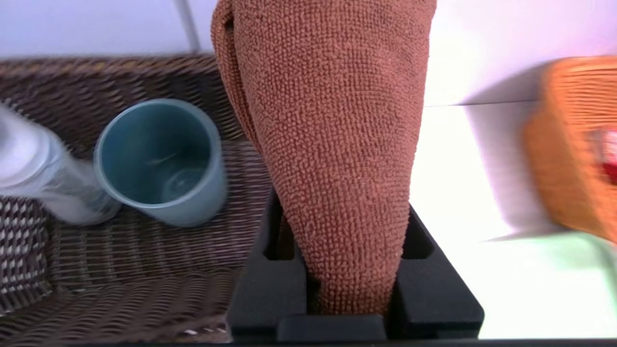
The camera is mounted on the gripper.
Operator: Give me the range from the camera to pixel 200,113.
Robot: 216 millimeters
Operator: is the brown terry cloth at 337,145 more distant from the lens than pixel 207,44
Return a boolean.
Robot: False
Operator: Please determine how far apart pixel 473,162 and the brown terry cloth at 337,145 are.
Robot: 345 millimeters
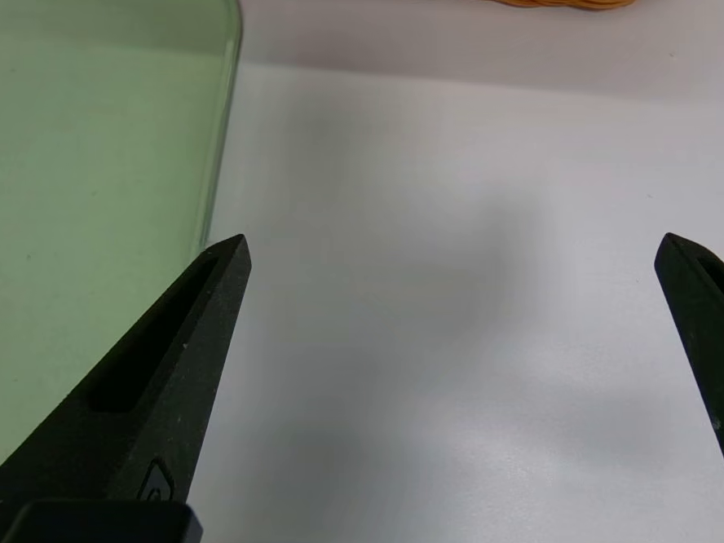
Operator: Give me the range from the camera to the tabletop at 451,344.
Robot: 221 millimeters
Operator: Please determine how far apart pixel 635,11 and pixel 486,289 are.
Robot: 148 millimeters
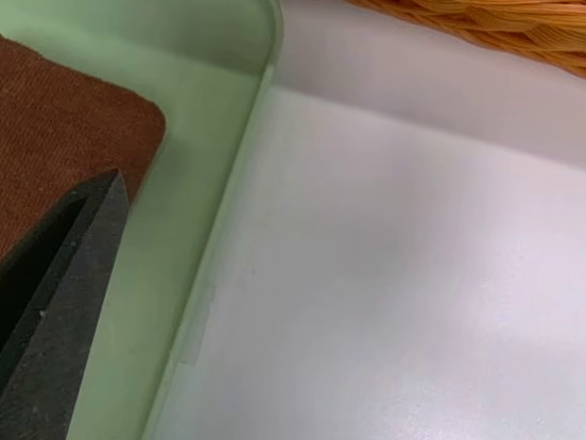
Operator: Give me the range from the camera to pixel 481,388.
Robot: 253 millimeters
Operator: Please determine how far apart pixel 403,240 and pixel 23,169 are.
Robot: 138 millimeters
